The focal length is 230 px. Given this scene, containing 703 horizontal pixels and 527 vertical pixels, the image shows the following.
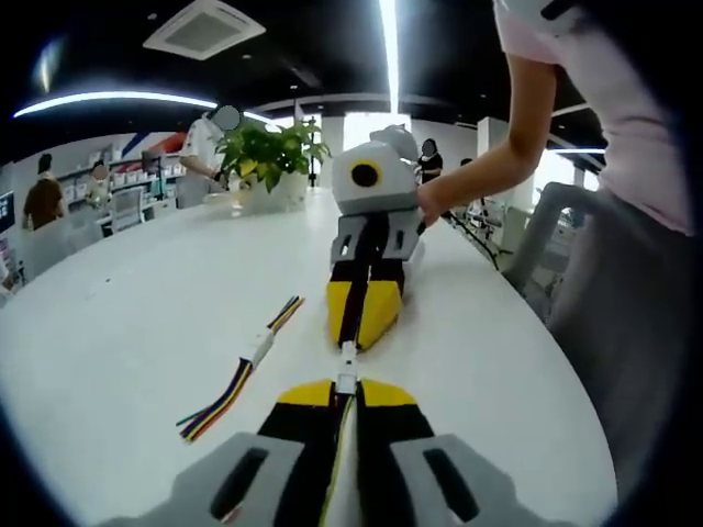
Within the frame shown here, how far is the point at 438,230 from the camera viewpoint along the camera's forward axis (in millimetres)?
531

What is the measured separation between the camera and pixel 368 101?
448.0 cm

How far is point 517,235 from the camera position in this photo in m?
2.92

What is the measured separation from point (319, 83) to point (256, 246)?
510.9cm

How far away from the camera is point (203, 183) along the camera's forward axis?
121.9 centimetres

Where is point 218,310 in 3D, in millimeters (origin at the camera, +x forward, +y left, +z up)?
(194, 127, -36)

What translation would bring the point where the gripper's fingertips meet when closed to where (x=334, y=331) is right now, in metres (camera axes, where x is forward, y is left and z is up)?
(0.037, 0.009, 0.009)

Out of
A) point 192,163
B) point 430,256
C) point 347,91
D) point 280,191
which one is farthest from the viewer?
point 347,91

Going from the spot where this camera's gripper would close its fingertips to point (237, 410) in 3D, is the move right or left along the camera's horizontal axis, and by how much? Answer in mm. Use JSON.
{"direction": "left", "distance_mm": 62}

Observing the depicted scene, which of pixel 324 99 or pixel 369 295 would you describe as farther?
pixel 324 99

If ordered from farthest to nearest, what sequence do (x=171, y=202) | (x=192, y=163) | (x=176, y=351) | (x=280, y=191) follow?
(x=171, y=202), (x=192, y=163), (x=280, y=191), (x=176, y=351)

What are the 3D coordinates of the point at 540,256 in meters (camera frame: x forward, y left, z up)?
(0.235, -0.257, 0.022)

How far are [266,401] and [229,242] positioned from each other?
1.191 feet

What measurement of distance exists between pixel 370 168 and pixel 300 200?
578mm

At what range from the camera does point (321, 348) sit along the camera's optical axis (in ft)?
0.52

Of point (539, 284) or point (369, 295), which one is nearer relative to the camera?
point (369, 295)

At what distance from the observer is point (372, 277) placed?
17.9cm

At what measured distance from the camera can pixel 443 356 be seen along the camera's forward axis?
0.15 metres

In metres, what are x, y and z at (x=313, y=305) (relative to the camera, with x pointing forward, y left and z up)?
(0.212, 0.035, -0.031)

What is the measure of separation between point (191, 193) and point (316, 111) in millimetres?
5031

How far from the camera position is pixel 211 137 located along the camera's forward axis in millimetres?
1147

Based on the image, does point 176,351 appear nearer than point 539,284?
Yes

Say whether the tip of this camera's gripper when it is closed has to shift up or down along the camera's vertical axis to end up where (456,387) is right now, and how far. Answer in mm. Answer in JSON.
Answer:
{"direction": "down", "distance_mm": 23}

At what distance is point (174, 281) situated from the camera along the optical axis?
0.24 m

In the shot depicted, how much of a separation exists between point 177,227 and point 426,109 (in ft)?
18.36

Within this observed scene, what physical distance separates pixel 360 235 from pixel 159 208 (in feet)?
11.18

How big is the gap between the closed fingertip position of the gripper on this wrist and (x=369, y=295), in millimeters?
58
